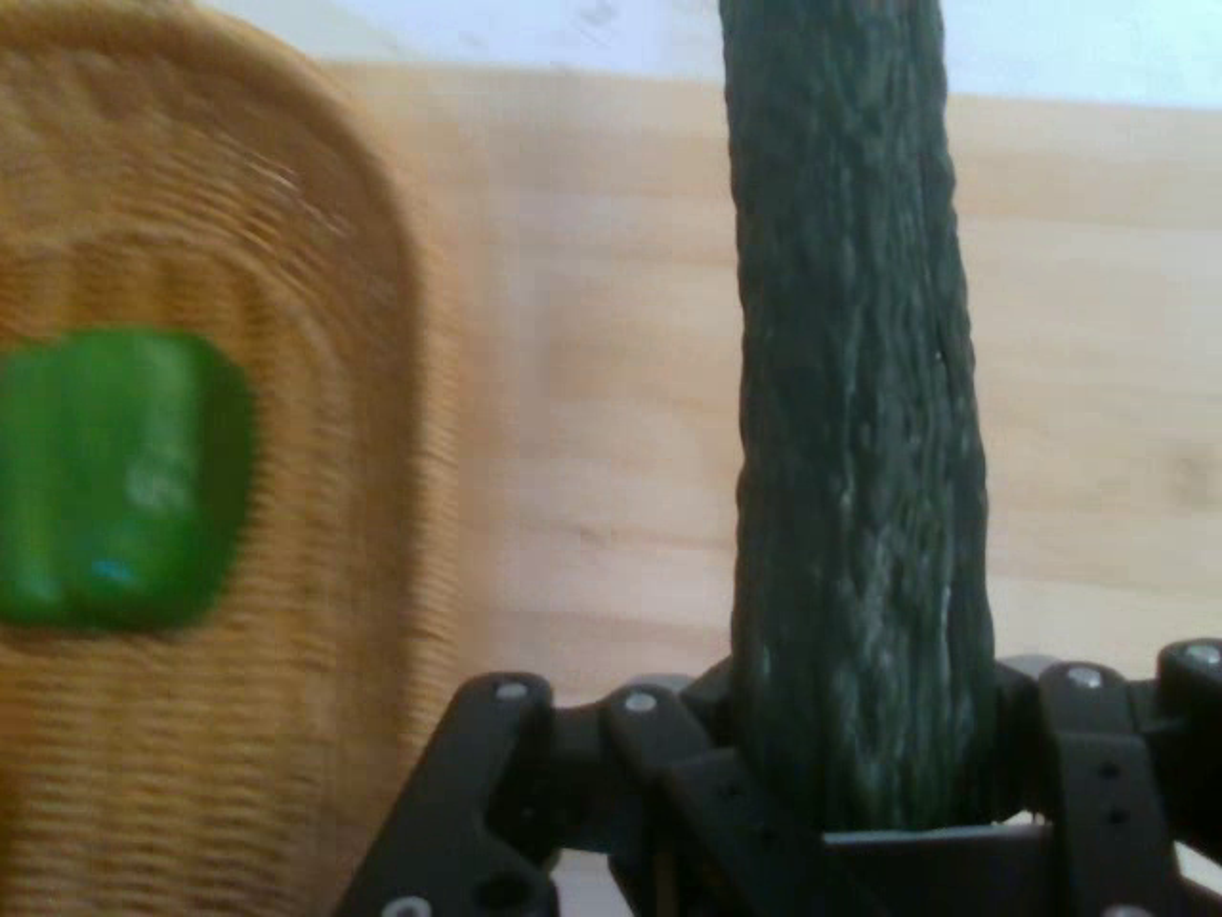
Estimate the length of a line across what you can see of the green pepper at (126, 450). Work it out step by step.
True size: about 8.3 cm
Opposite edges: (126, 329), (126, 627)
Size in the image = 627 - 329 = 298 px
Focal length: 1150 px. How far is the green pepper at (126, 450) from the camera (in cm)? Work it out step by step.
Depth = focal length * true size / size in the image = 1150 * 8.3 / 298 = 32.0 cm
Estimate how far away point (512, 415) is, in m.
0.361
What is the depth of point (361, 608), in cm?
33.9
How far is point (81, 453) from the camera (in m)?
0.311
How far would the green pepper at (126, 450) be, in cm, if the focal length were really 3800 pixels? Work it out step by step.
Depth = focal length * true size / size in the image = 3800 * 8.3 / 298 = 105.8 cm
